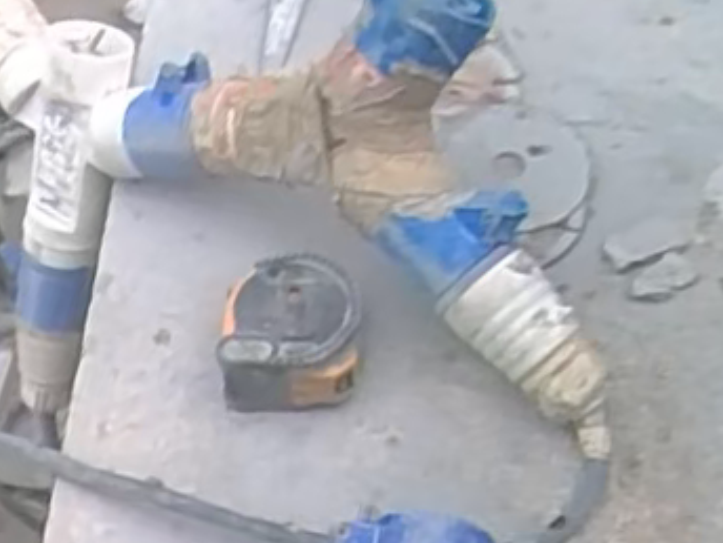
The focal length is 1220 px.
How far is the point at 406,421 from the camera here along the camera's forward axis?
22.58 inches

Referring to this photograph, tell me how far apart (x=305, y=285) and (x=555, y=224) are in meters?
0.137

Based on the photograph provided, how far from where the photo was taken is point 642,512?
0.544m

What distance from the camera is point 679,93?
673 mm

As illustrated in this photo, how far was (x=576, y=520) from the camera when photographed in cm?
53.8

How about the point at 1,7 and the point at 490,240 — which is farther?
the point at 1,7

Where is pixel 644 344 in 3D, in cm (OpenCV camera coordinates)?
(13.4, 3.4, 59.4)

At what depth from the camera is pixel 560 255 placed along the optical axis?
2.025 ft

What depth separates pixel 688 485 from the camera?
1.808ft

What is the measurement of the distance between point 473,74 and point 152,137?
0.186 meters

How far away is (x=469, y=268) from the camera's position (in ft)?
1.783

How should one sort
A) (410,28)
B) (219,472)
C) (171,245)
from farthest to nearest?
1. (171,245)
2. (219,472)
3. (410,28)

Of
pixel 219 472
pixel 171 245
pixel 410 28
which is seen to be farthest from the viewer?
pixel 171 245

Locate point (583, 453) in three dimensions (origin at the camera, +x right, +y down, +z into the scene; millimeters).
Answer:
(98, 81, 551)

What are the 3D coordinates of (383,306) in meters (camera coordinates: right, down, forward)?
(0.011, 0.017, 0.608)

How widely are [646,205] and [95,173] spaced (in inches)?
11.52

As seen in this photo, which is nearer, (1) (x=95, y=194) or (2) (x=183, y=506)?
(2) (x=183, y=506)

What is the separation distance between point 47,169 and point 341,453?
25.0 cm

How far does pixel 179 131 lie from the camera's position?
1.994 feet

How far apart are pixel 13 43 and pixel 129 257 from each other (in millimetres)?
142

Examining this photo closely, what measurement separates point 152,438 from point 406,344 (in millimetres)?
132

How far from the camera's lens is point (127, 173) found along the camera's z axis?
25.60 inches

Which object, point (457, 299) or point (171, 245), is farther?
point (171, 245)
